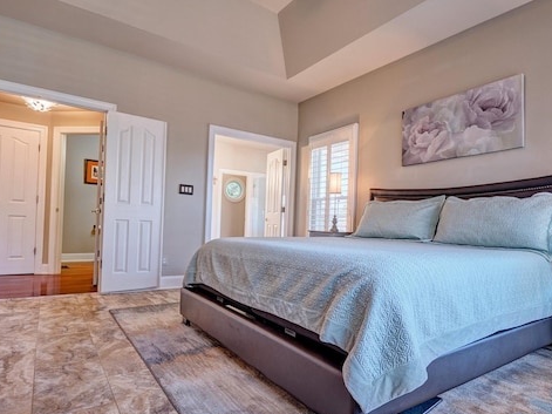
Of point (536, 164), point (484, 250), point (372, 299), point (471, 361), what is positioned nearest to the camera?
point (372, 299)

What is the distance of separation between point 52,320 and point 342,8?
12.5ft

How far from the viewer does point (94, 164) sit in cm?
702

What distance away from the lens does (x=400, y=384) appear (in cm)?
116

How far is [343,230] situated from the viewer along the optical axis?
442 centimetres

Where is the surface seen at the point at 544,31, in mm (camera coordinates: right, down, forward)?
(2178, -1425, 2604)

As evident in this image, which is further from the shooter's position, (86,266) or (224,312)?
(86,266)

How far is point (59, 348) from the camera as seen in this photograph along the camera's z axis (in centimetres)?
231

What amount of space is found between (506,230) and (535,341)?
2.32ft

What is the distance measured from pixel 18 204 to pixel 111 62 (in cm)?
288

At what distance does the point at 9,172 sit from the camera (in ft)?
18.3

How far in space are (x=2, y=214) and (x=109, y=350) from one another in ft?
14.4

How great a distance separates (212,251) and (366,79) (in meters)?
3.04

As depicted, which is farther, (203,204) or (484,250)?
(203,204)

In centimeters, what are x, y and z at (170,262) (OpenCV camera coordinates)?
(-131, 71, 450)

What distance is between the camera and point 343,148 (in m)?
4.58

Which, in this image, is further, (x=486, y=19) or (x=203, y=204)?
(x=203, y=204)

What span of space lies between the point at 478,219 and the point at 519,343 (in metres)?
0.87

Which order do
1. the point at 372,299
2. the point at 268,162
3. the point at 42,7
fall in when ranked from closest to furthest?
the point at 372,299
the point at 42,7
the point at 268,162

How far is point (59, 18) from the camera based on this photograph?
3.64 meters

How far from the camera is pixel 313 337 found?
1470mm

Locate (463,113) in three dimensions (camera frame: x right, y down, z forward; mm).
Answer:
(1796, -894, 3123)

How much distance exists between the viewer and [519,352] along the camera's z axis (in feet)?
5.85
